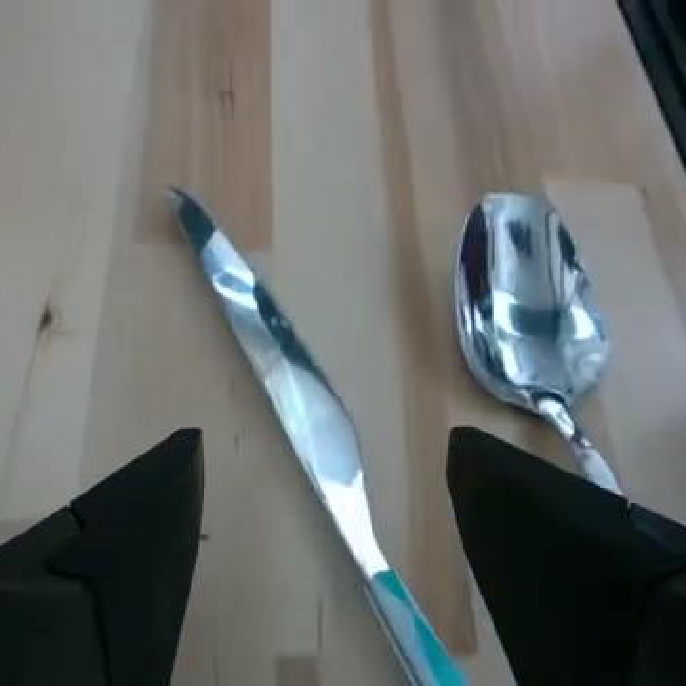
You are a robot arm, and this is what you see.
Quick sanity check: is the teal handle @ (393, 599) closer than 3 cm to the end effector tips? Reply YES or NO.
NO

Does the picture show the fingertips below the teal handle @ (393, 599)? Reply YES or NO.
NO.

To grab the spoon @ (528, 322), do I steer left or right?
For the spoon @ (528, 322), it's right.

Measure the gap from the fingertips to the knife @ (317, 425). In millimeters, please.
33 mm, roughly.

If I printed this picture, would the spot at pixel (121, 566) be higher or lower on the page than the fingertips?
The spot at pixel (121, 566) is lower in the picture.

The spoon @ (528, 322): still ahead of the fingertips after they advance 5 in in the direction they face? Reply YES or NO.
NO

